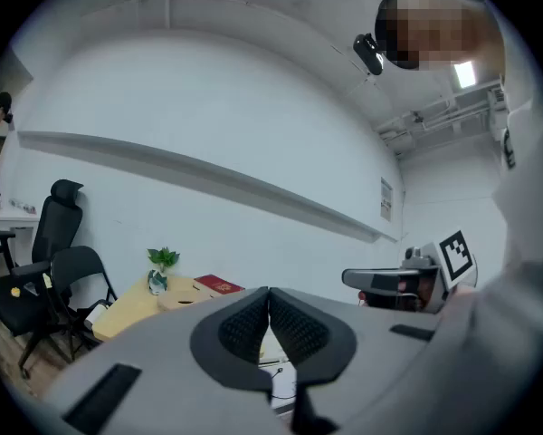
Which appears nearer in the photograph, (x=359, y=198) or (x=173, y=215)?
(x=173, y=215)

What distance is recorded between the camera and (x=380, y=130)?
172.4 cm

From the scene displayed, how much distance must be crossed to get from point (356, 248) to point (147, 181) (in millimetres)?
2172

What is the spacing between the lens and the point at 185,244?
825 millimetres

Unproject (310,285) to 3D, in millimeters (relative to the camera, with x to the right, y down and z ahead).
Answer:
(387, 669, 1224)

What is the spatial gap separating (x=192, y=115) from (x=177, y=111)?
0.114 metres

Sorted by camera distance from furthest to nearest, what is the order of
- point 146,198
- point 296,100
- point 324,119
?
1. point 324,119
2. point 296,100
3. point 146,198

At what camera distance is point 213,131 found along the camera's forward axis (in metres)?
0.773

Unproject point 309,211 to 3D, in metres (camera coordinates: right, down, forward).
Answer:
(0.361, -0.056, 1.251)

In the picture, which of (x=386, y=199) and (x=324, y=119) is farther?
(x=386, y=199)

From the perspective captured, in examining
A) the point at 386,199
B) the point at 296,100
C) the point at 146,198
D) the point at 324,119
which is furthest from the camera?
the point at 386,199

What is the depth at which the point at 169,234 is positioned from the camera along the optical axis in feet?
2.581

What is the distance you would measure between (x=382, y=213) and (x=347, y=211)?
90.0 centimetres

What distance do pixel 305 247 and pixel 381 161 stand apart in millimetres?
1907

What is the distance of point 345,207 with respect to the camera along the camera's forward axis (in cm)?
124.2

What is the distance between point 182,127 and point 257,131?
517 millimetres

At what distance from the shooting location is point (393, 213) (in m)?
1.808

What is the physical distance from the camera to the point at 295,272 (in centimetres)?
115.8

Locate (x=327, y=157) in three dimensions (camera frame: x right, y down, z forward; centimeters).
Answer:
(52.7, -57.2, 118.4)

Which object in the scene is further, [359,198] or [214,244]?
[359,198]

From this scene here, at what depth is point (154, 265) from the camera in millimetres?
727

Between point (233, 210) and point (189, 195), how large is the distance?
32.5cm

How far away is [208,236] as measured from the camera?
89.2 cm
